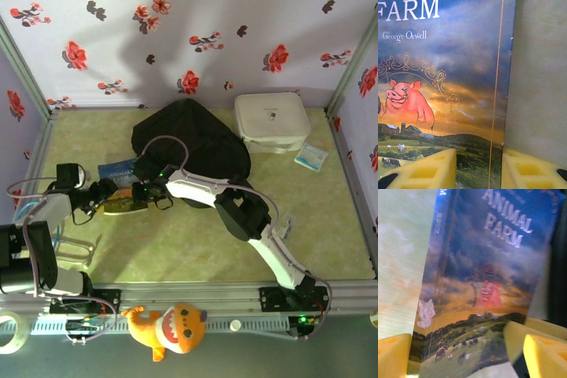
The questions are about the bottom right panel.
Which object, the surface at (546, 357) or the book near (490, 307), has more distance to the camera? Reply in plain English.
Of the pair the surface at (546, 357) and the book near (490, 307), the one farther out is the book near (490, 307).
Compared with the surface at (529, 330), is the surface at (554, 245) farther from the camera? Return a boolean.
True
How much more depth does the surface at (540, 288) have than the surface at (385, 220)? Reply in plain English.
Subtracting the depth of the surface at (385, 220) from that of the surface at (540, 288) gives 12.9 cm.
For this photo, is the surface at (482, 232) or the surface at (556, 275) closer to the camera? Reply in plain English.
Measured from the camera, the closer of the surface at (482, 232) and the surface at (556, 275) is the surface at (482, 232).
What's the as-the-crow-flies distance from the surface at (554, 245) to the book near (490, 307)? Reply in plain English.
The actual distance between the surface at (554, 245) and the book near (490, 307) is close to 13.9 cm.
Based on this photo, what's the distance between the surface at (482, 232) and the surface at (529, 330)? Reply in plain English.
The distance from the surface at (482, 232) to the surface at (529, 330) is 9.6 cm.
